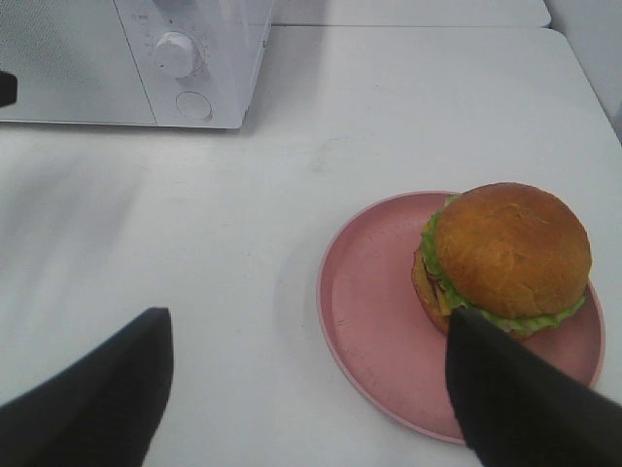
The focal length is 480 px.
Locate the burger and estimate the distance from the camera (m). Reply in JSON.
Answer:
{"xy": [510, 255], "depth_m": 0.314}

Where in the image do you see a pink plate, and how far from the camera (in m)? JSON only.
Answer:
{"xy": [368, 332], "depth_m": 0.379}

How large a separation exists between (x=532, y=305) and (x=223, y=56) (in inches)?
13.24

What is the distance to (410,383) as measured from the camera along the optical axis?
352 millimetres

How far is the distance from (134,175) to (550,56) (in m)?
0.535

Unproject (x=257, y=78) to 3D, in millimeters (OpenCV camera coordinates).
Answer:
(-67, -171, 610)

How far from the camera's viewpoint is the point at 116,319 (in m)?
0.397

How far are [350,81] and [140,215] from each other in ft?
0.994

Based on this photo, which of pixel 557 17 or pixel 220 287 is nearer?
pixel 220 287

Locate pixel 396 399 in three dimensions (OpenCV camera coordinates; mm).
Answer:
(60, 130, 344)

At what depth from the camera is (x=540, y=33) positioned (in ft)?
2.204

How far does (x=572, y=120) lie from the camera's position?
55.1cm

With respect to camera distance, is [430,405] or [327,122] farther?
[327,122]

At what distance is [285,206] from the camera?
1.549 feet

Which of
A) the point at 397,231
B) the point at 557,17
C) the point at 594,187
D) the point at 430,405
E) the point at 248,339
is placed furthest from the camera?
the point at 557,17

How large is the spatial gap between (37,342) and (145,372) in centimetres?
34.7

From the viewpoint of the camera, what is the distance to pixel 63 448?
2.60 inches

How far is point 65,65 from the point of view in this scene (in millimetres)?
480

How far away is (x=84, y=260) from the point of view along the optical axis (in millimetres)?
437
